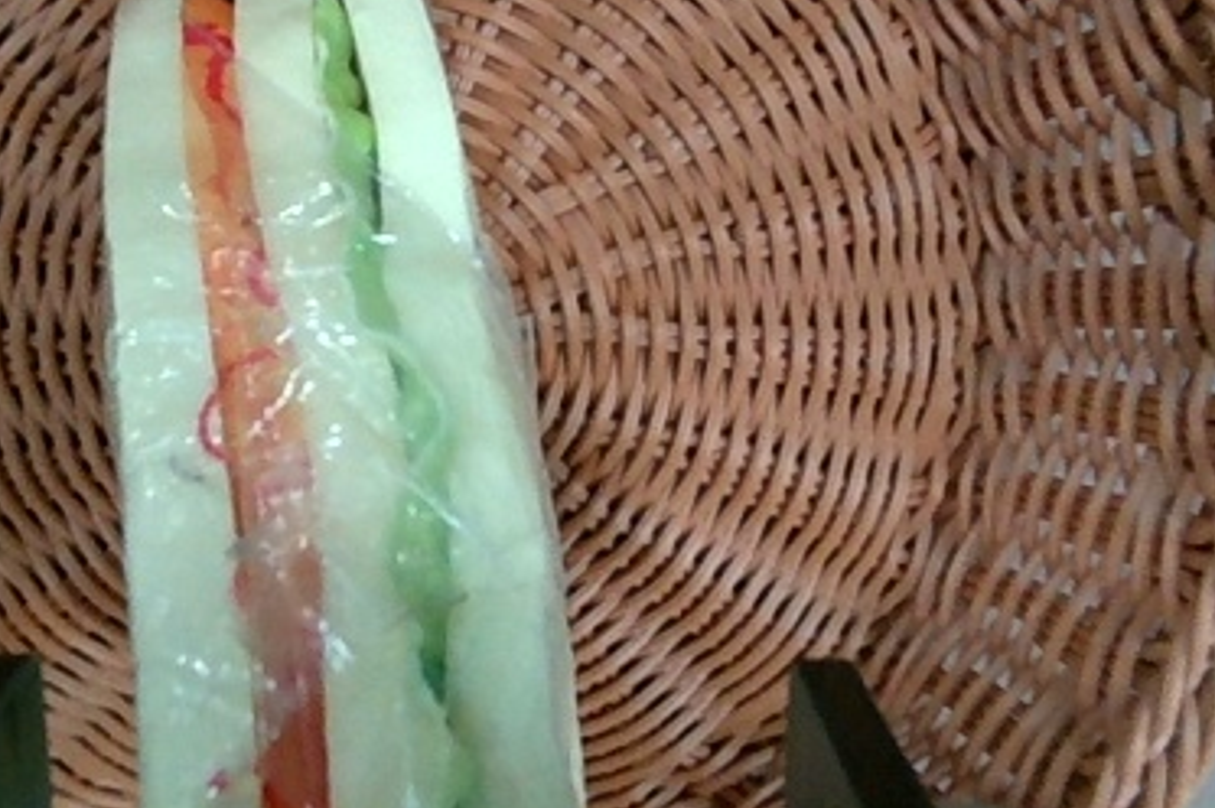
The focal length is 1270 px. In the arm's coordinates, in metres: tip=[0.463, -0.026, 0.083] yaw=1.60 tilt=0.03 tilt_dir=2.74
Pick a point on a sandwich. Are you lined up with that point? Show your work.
Sandwich: pixel (333, 562)
Spot straight below the gripper: (426, 685)
Offset right in the image ~ -0.009 m
Offset up in the image ~ 0.024 m
Image right, in the arm's axes = (cos(yaw), sin(yaw)) = (cos(1.60), sin(1.60)) = (-0.029, 1.000)
Image up, in the arm's axes = (-sin(yaw), cos(yaw)) = (-1.000, -0.029)
Move = offset right * image right + offset up * image up = -0.009 * (-0.029, 1.000) + 0.024 * (-1.000, -0.029) = (-0.024, -0.010) m
Target = tip + move = (0.463, -0.026) + (-0.024, -0.010) = (0.439, -0.036) m
Distance to move = sqrt((-0.024)**2 + (-0.010)**2) = 0.026 m
Lined up (within 0.02 m)? 0.026 >= 0.02, so no
